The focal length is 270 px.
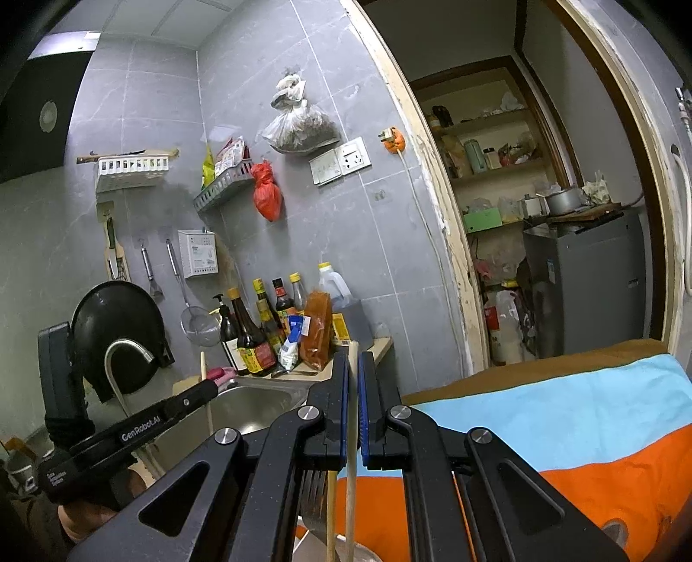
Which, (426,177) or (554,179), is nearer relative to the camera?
(426,177)

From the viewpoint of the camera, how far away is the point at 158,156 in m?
0.587

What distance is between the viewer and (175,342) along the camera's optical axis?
27.33 inches

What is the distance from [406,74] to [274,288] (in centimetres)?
184.4

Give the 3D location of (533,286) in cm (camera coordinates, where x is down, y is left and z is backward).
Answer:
(-2.8, -101.1, -119.5)

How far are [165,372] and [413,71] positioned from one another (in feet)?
7.482

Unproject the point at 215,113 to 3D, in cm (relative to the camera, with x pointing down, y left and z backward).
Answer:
(-73.4, 54.5, -81.4)

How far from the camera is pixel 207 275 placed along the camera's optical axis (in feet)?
2.752

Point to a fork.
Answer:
(313, 496)

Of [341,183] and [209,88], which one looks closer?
[341,183]

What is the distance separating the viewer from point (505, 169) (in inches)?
57.37

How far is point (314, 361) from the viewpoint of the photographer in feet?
2.211

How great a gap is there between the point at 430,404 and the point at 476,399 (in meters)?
0.074

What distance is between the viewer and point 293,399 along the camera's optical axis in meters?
0.553

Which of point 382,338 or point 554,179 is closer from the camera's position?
point 382,338

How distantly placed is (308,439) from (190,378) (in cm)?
75.5

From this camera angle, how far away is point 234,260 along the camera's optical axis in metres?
0.935

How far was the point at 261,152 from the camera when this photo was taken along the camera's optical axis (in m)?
0.765
